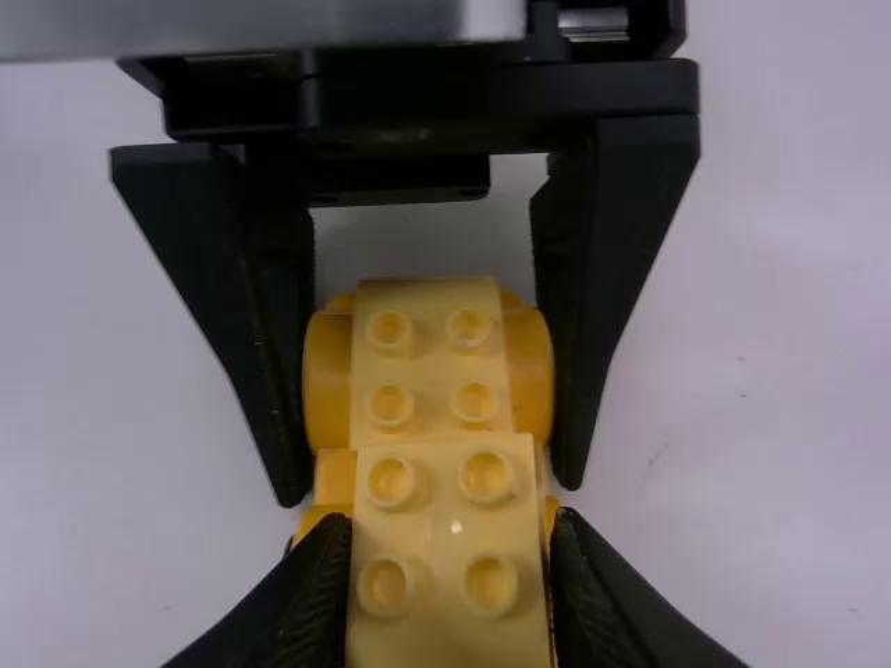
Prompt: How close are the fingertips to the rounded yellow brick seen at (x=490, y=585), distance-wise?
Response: 13 millimetres

